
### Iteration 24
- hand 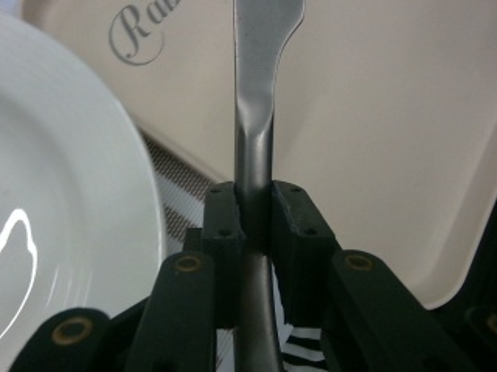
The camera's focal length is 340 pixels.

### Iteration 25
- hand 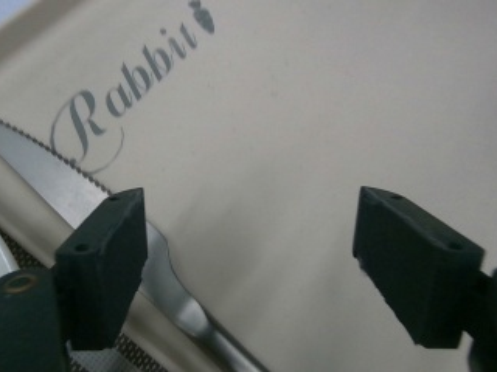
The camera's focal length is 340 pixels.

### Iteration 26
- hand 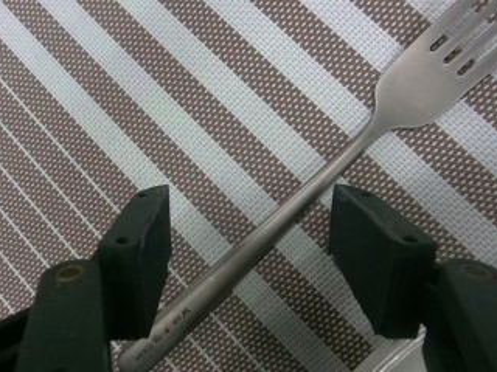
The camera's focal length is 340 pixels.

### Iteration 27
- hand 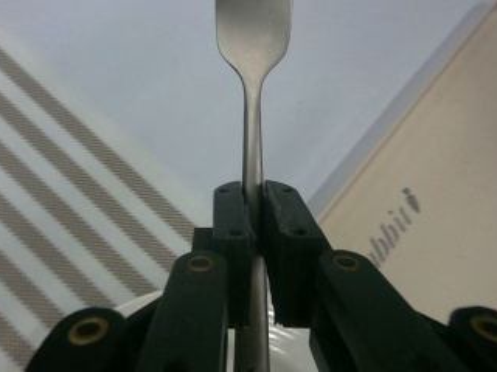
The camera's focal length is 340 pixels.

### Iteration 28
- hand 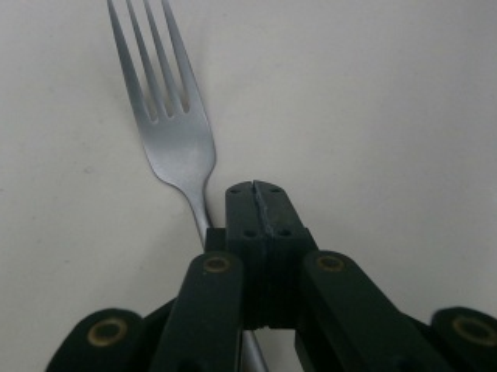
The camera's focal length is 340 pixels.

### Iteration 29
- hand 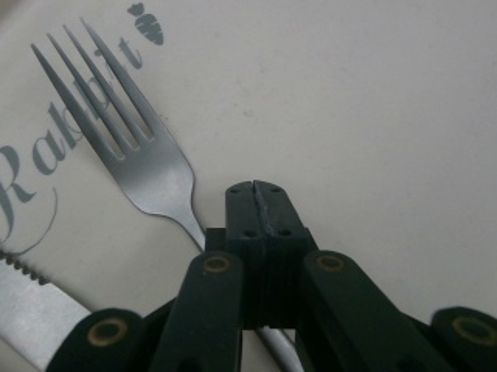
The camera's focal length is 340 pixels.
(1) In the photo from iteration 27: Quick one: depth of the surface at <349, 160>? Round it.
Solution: 0.26 m
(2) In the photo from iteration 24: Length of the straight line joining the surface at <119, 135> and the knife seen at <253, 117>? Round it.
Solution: 0.07 m
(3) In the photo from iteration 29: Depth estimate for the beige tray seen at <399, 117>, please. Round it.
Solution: 0.13 m
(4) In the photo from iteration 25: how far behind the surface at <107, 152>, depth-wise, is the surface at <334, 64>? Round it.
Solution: 0.04 m
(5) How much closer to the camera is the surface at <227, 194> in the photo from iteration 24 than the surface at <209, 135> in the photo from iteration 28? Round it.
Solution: 0.03 m
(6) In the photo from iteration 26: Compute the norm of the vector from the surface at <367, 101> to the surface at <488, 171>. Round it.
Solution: 0.05 m
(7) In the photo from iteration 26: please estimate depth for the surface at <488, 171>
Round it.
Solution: 0.12 m
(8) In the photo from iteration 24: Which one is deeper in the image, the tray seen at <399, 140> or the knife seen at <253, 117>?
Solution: The tray
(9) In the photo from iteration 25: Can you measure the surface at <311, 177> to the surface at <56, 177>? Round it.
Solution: 0.11 m
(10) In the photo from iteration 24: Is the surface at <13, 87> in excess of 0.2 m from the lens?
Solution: No
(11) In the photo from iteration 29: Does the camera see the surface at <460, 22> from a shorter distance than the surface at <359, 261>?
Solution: No
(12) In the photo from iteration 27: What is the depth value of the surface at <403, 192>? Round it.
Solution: 0.26 m
